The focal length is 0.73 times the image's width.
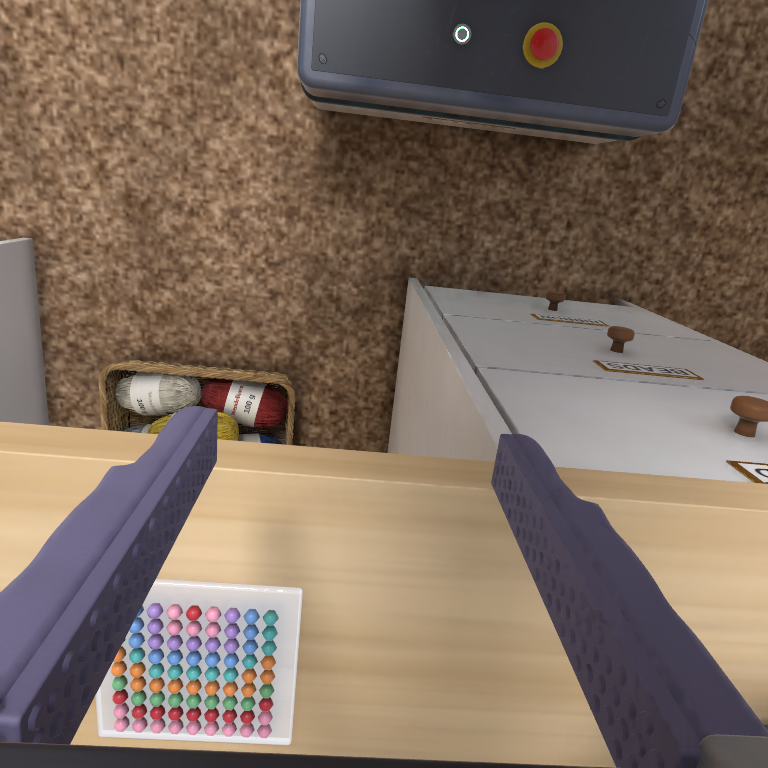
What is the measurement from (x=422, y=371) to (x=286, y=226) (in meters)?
0.423

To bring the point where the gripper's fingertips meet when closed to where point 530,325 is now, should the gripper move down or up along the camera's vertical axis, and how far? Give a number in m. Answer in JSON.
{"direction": "up", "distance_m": 0.092}

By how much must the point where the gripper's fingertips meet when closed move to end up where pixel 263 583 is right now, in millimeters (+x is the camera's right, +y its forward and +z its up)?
(-50, 106, -77)

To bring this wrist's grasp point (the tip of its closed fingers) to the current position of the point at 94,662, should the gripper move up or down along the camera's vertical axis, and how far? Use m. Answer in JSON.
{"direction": "down", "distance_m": 0.024}

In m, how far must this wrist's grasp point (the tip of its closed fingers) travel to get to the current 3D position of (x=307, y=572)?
0.131

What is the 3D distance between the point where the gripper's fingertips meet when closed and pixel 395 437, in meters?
0.840

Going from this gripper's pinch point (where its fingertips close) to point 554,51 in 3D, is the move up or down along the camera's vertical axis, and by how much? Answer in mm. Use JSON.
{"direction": "up", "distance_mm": 412}

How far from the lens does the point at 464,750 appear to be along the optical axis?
31.4 centimetres

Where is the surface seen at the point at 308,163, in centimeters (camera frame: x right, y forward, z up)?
(-12.7, 95.7, 36.9)

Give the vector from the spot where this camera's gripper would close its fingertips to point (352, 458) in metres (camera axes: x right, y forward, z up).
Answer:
(-0.008, 0.109, -0.018)

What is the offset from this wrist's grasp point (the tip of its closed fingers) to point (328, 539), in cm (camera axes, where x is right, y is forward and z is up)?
(-1.9, 10.0, -5.4)

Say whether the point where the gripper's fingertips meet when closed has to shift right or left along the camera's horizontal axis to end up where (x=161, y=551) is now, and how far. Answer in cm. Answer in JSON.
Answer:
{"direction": "left", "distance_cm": 3.9}

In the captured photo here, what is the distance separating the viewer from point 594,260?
1028mm

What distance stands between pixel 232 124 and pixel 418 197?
0.327 metres

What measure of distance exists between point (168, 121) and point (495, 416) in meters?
0.811

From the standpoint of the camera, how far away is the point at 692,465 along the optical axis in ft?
1.173

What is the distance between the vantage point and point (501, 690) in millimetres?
301

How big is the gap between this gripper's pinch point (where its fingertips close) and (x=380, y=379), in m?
0.920

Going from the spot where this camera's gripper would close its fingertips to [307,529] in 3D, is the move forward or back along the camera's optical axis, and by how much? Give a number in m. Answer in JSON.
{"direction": "forward", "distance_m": 0.098}

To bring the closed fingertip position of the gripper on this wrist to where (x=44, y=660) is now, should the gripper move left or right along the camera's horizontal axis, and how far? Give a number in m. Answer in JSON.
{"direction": "left", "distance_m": 0.037}
